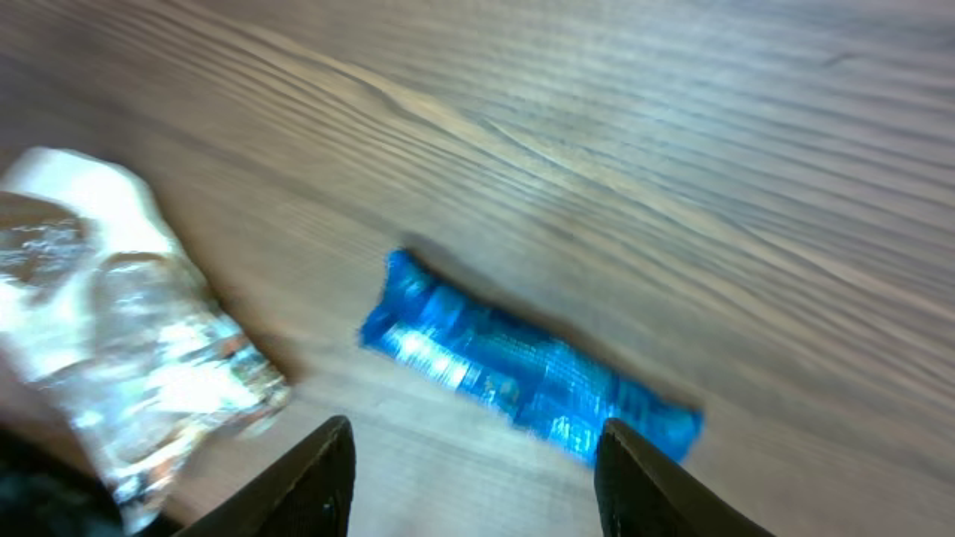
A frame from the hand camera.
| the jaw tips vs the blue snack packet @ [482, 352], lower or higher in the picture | Lower. |
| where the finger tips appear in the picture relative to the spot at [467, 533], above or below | Above. |
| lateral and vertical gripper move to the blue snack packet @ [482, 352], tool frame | 4 millimeters to the right and 81 millimeters down. |
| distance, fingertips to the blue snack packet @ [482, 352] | 169 millimeters. |
